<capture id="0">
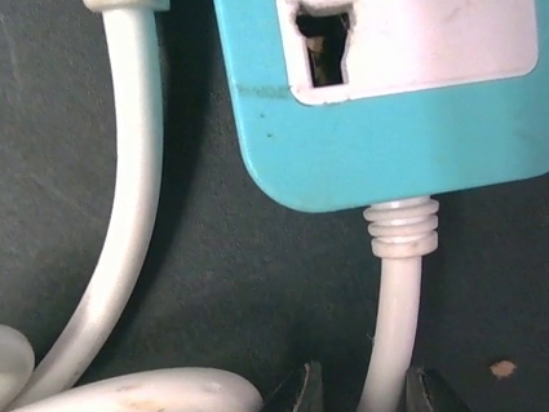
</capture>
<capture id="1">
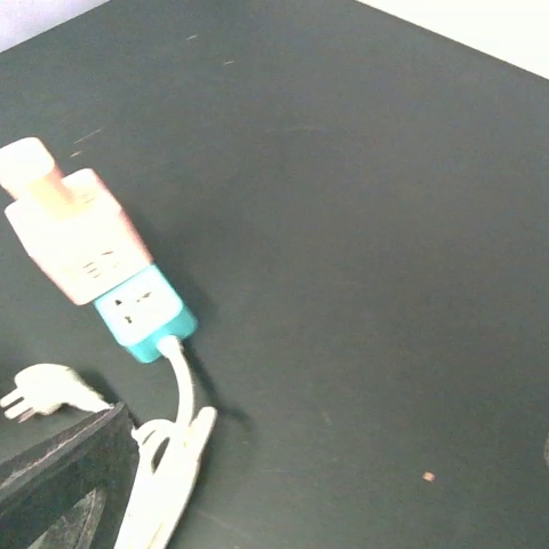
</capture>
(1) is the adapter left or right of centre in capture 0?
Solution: right
